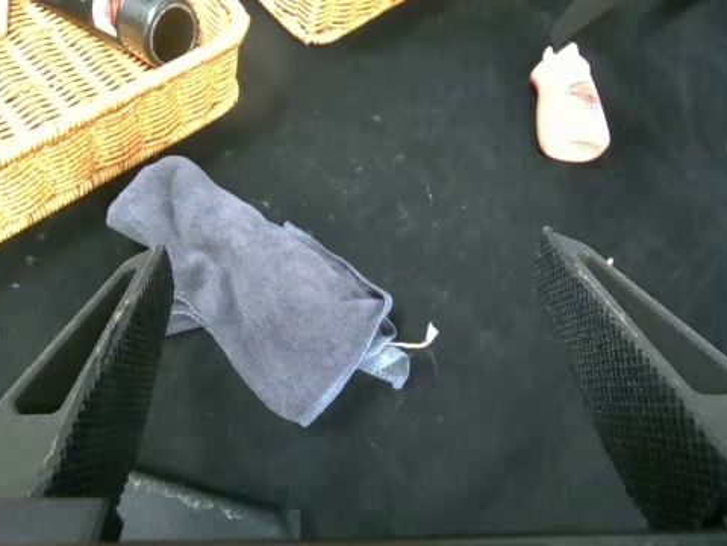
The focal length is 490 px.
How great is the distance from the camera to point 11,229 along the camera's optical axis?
0.876 ft

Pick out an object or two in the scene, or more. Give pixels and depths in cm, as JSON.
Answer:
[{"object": "grey cloth", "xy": [262, 296], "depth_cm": 25.8}]

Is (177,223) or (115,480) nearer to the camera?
(115,480)

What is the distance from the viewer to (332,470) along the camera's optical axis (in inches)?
10.73

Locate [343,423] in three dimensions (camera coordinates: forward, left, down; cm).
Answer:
(28.5, 1.2, 8.8)

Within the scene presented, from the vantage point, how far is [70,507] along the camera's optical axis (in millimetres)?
55

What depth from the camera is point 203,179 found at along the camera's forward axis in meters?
0.285

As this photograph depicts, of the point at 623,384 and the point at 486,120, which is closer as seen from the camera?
the point at 623,384

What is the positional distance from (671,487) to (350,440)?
0.214 meters

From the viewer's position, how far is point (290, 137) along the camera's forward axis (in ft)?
1.189

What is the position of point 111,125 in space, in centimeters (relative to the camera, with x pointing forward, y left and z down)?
(26.5, 14.4, -8.5)

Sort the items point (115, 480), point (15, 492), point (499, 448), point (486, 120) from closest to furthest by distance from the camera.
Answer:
point (15, 492), point (115, 480), point (499, 448), point (486, 120)

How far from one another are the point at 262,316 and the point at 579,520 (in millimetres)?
221

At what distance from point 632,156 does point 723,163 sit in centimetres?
9.6

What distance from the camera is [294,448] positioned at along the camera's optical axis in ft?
0.892

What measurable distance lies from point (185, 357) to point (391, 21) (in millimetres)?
341

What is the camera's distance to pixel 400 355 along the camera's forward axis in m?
0.271

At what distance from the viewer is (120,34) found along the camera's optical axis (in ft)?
0.990
